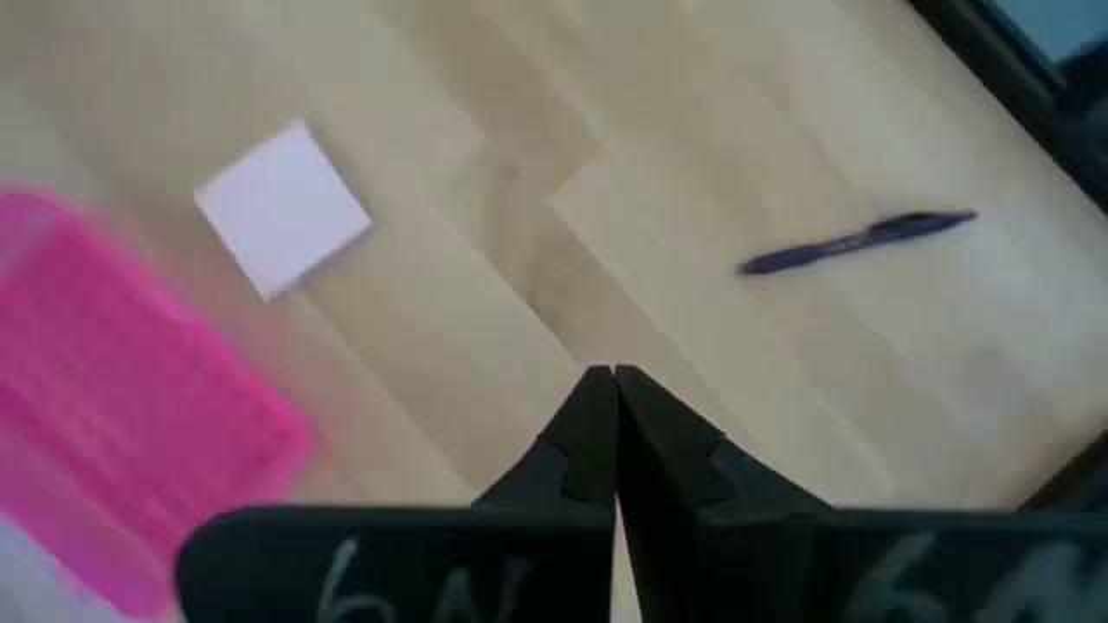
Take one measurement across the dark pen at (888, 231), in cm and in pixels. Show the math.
Physical span ≈ 14.5 cm
Endpoints: (737, 268), (971, 211)
Span in the image = sqrt((971 - 737)^2 + (268 - 211)^2) = 241 px
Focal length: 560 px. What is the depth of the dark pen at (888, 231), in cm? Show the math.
Depth = focal length * physical span / span in the image = 560 * 14.5 / 241 = 33.7 cm
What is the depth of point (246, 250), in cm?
31.8
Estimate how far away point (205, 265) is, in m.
0.320
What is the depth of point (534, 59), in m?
0.329
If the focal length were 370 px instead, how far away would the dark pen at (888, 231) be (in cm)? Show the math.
Depth = focal length * physical span / span in the image = 370 * 14.5 / 241 = 22.3 cm
